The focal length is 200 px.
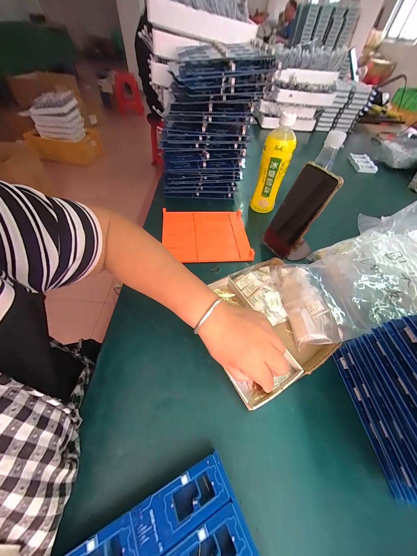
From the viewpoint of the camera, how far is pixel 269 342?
242 mm

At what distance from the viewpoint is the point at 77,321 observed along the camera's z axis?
123.4cm

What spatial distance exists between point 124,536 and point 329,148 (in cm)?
63.4

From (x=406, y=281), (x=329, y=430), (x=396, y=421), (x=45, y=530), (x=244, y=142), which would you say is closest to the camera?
(x=45, y=530)

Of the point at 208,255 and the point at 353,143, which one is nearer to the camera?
the point at 208,255

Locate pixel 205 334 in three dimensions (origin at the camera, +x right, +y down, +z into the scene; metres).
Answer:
(-0.004, 0.071, 0.252)

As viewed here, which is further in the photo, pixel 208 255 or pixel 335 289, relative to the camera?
pixel 208 255

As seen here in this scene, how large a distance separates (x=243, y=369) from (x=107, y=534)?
0.633ft

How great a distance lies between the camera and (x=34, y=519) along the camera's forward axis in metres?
0.15

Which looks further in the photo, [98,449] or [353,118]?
[353,118]

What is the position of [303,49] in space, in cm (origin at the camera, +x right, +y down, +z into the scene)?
(35.5, -85.2, 75.1)

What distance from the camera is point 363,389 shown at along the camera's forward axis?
0.27 metres

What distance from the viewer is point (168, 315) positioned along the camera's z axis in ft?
1.06

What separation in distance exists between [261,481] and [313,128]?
4.170 feet

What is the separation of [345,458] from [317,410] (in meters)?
0.05

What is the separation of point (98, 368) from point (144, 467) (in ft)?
0.44

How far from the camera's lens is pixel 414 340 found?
8.38 inches

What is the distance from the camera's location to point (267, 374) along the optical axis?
24.0cm

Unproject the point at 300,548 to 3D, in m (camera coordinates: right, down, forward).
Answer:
(0.093, 0.275, 0.204)

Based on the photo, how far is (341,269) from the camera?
37.3 centimetres

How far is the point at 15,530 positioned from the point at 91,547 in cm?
7.5

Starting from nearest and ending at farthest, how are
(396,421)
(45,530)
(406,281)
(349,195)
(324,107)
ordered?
(45,530), (396,421), (406,281), (349,195), (324,107)

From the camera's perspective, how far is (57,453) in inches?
6.62
